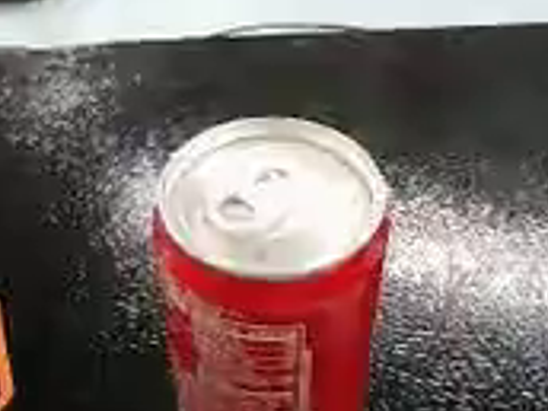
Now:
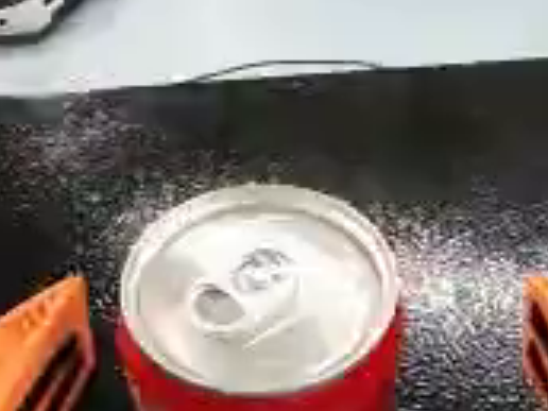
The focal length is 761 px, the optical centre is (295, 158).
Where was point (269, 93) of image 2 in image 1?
[270, 51]
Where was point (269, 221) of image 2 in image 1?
[278, 147]
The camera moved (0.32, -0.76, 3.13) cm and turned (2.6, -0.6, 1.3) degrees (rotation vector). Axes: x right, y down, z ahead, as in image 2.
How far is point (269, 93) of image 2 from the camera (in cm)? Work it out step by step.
In image 1: (270, 51)
Lens distortion: small
With the camera's turn undone = (270, 51) rotated by (-2.6, 0.6, -1.3) degrees = (276, 87)
Shift in x = 276 - 269 = 7 px, too small to triangulate
Depth ≈ 38.8 cm
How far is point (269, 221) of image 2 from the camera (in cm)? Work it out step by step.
In image 1: (278, 147)
Lens distortion: small
With the camera's turn undone = (278, 147) rotated by (-2.6, 0.6, -1.3) degrees = (286, 182)
Shift in y = 182 - 221 = -39 px
Pixels from centre = 182 - 158 = 24 px
Depth = (focal length × move down - pixels from centre × move ahead) / shift = (761 × (-0.76) - 24 × 3.13) / (-39) = (-578.36 - 75.12) / (-39) = -653.48 / (-39) = 16.8 cm
